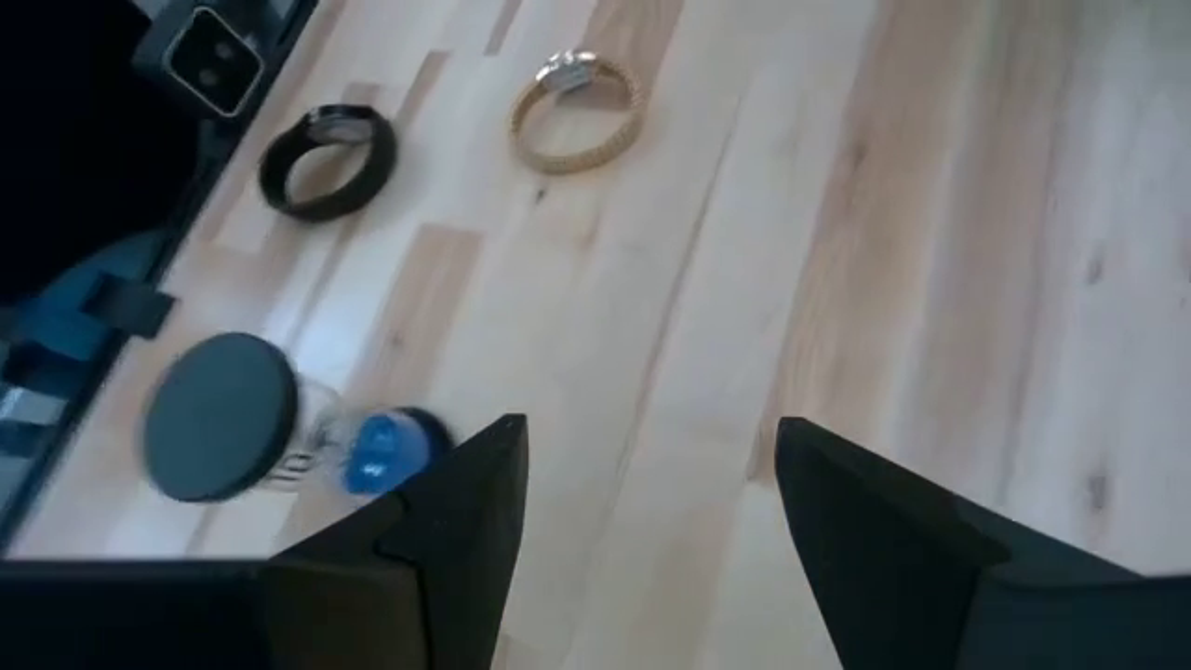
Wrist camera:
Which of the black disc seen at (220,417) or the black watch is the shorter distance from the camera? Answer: The black disc.
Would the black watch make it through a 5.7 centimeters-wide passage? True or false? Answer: False.
